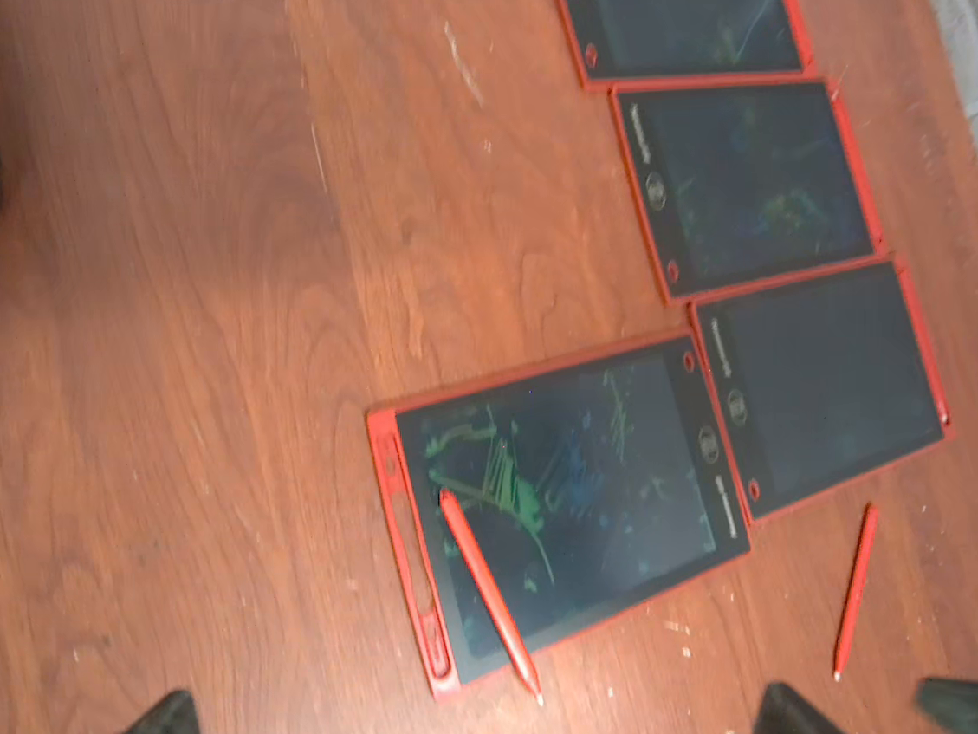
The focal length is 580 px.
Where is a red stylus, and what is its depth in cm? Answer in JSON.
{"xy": [446, 496], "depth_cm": 31.3}
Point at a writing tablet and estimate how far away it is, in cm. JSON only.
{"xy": [579, 457], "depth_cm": 34.3}
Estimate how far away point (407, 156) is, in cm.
33.4
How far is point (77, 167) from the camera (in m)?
0.279
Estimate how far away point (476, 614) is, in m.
0.311
